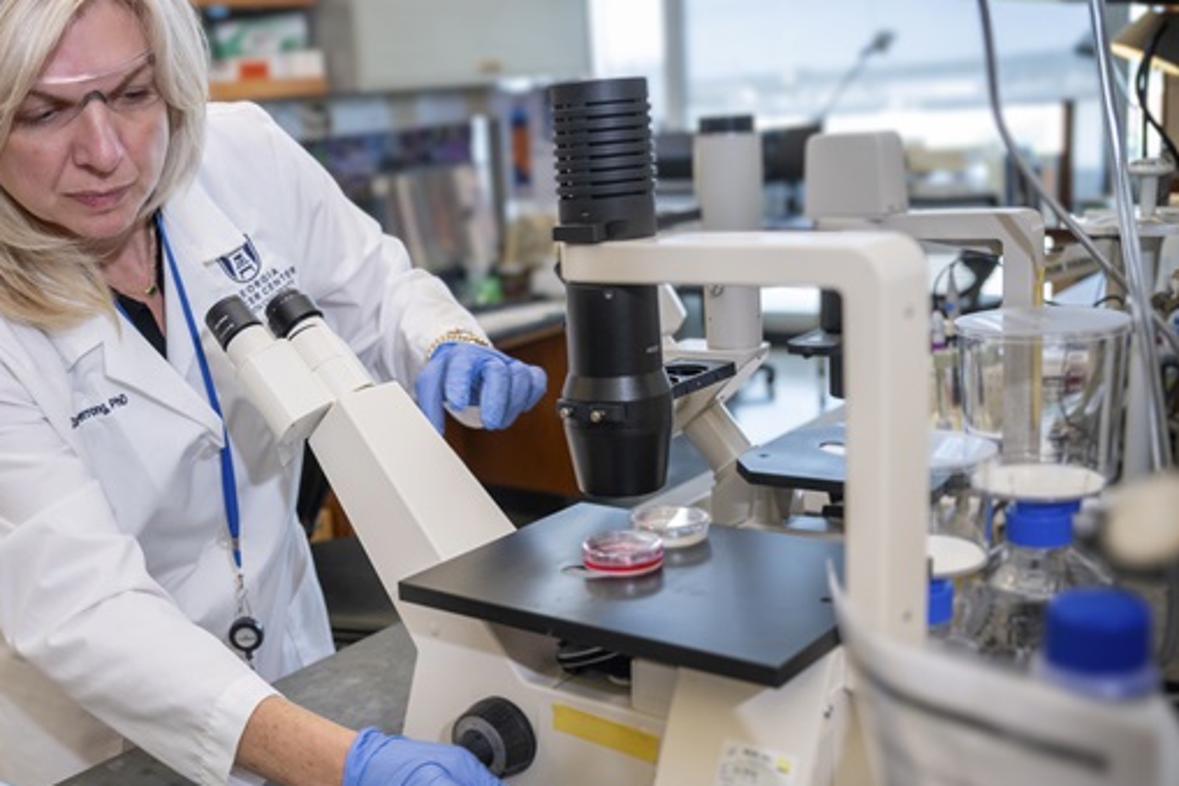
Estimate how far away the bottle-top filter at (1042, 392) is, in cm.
94.4
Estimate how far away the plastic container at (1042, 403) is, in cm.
94.4
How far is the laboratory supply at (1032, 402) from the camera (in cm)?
94.4
